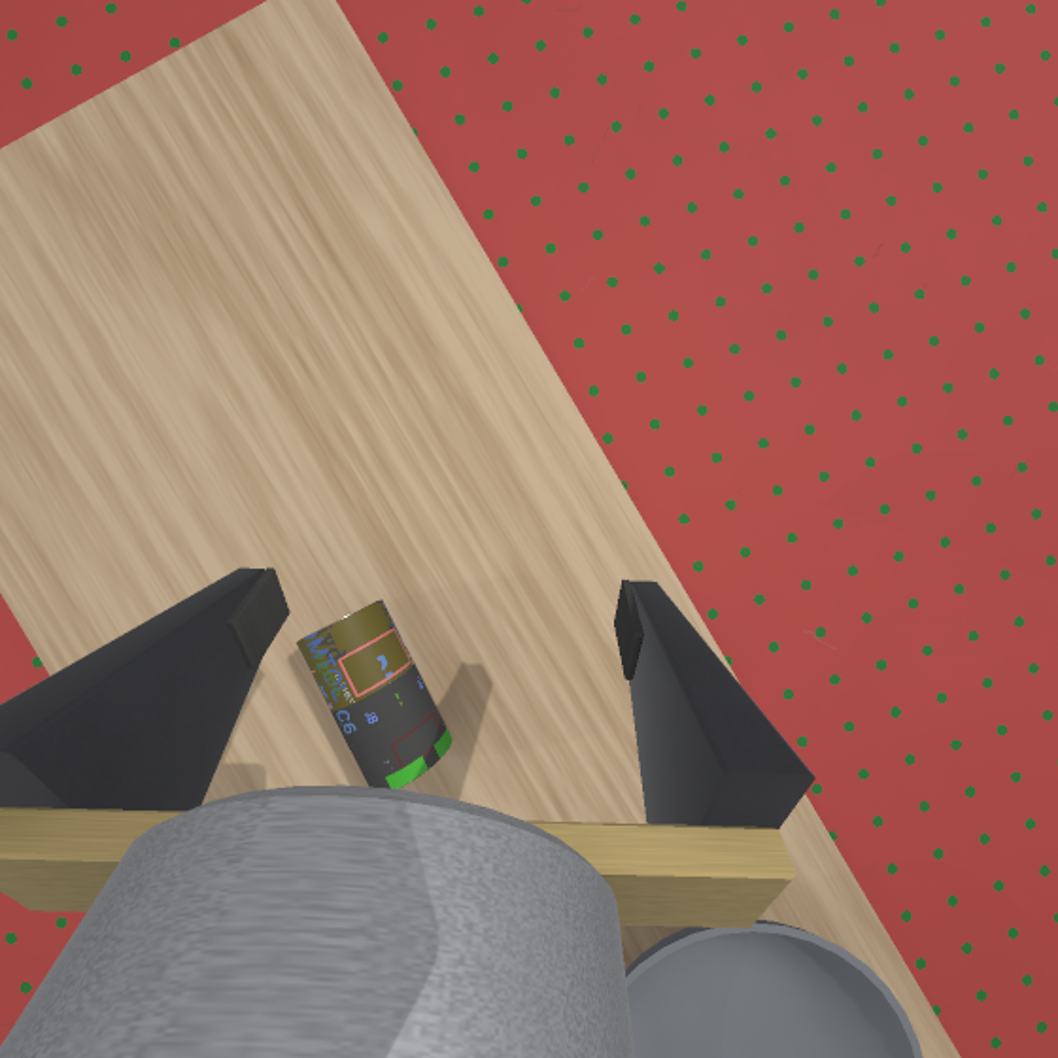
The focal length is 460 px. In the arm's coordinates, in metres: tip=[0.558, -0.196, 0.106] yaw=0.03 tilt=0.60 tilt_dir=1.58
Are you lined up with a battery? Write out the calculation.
Battery: pixel (376, 696)
Where the gripper would land if it went straight down: (479, 569)
Offset right in the image ≈ -0.031 m
Offset up in the image ≈ -0.042 m
Image right, in the arm's axes = (cos(yaw), sin(yaw)) = (cos(0.03), sin(0.03)) = (1.000, 0.030)
Image up, in the arm's axes = (-sin(yaw), cos(yaw)) = (-0.030, 1.000)
Move = offset right × image right + offset up × image up = -0.031 × (1.000, 0.030) + (-0.042) × (-0.030, 1.000) = (-0.030, -0.043) m
Goal = tip + move = (0.558, -0.196) + (-0.030, -0.043) = (0.528, -0.239) m
Length of the move = √((-0.030)² + (-0.043)²) = 0.052 m
Lined up (within 0.02 m)? 0.052 ≥ 0.02, so no
